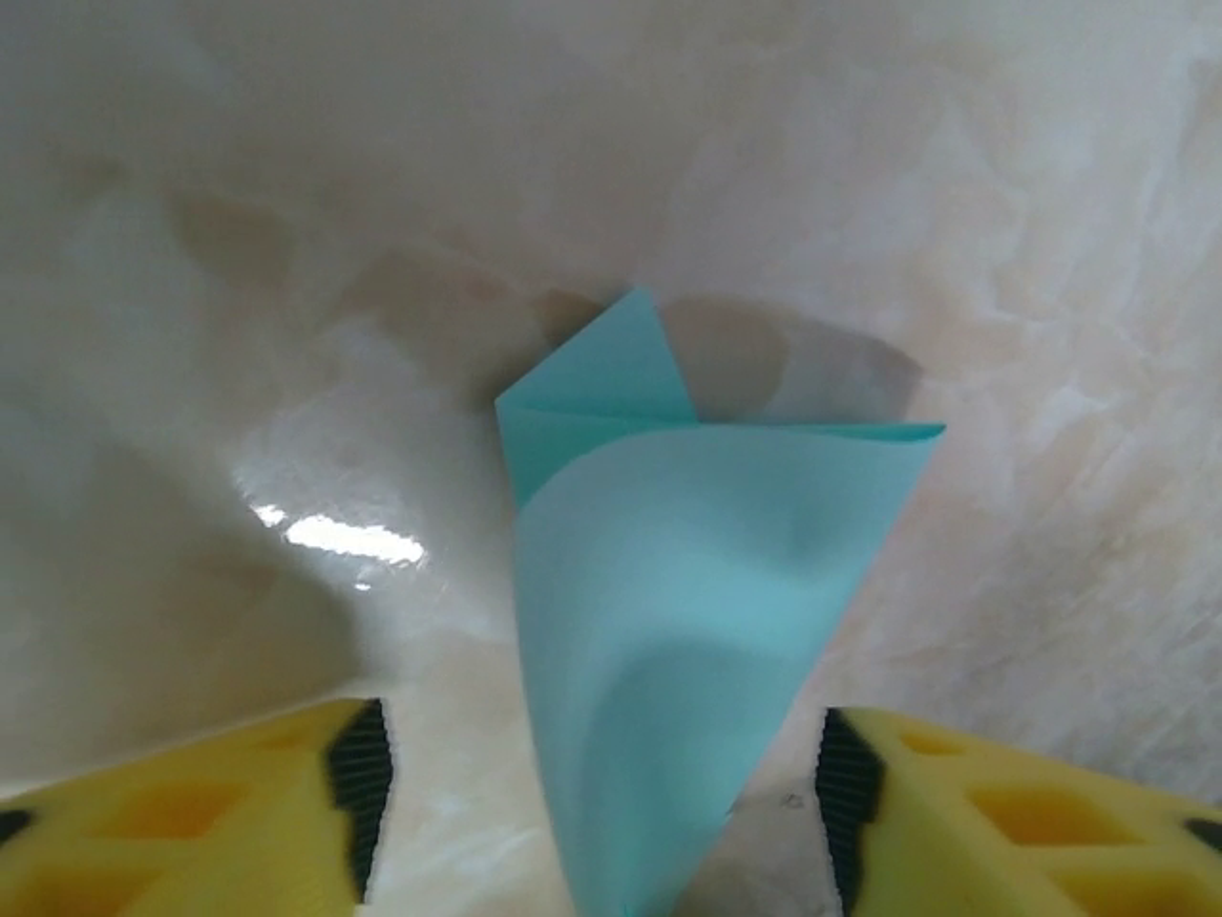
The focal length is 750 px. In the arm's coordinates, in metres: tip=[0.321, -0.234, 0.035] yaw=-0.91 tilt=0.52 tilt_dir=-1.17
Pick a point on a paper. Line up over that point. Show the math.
Paper: pixel (694, 554)
Going straight down, the gripper lands at: (556, 665)
Error right in the image ≈ 0.020 m
Error up in the image ≈ 0.014 m
Image right, in the arm's axes = (cos(yaw), sin(yaw)) = (cos(-0.91), sin(-0.91)) = (0.614, -0.790)
Image up, in the arm's axes = (-sin(yaw), cos(yaw)) = (0.790, 0.614)
Move = error right × image right + error up × image up = 0.020 × (0.614, -0.790) + 0.014 × (0.790, 0.614) = (0.023, -0.007) m
New position = tip + move = (0.321, -0.234) + (0.023, -0.007) = (0.344, -0.241) m
Distance to move = √(0.023² + (-0.007)²) = 0.024 m
Lined up before moving (within 0.02 m)? 0.024 ≥ 0.02, so no
